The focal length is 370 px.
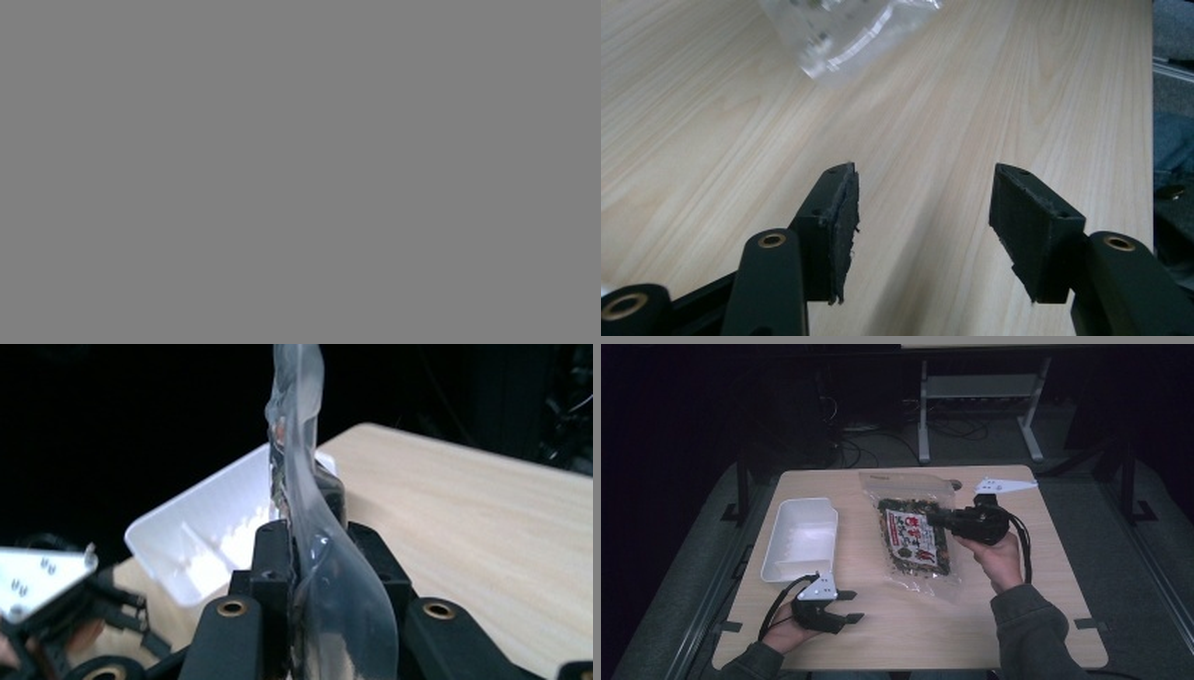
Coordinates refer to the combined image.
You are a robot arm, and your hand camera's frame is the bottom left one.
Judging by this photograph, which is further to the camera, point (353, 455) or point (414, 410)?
point (414, 410)

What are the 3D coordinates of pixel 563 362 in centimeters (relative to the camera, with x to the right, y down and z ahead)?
(93.6, -52.2, 135.7)

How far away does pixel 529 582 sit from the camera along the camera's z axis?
13.30 inches

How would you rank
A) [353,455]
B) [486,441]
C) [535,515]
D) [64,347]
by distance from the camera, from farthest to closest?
[486,441] → [64,347] → [353,455] → [535,515]

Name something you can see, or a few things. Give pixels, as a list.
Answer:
- film [317, 574]

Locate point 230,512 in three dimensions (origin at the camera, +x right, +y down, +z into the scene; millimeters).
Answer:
(-91, 0, 501)

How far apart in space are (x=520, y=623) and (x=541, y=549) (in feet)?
0.31

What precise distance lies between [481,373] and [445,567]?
3.824ft

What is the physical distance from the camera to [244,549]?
48.3 centimetres

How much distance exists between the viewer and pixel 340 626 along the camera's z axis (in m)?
0.07

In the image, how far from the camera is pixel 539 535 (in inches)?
14.90

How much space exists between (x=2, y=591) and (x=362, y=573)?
0.28m

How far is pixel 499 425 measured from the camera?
135.3 centimetres

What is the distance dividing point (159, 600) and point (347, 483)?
1.009ft

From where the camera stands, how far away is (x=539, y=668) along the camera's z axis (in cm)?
27.7

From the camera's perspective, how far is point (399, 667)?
2.95 inches

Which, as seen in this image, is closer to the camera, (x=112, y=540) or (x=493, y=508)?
(x=493, y=508)

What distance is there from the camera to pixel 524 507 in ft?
1.37
